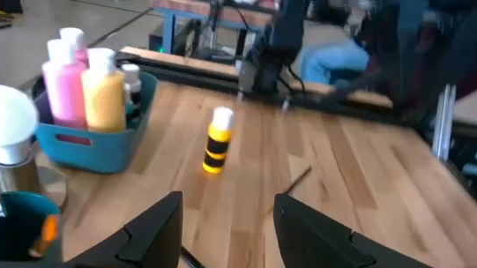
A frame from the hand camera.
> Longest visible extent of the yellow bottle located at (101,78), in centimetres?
10.1
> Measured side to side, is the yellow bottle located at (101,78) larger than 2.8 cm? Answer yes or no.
yes
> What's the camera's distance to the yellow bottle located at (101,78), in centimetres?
33.5
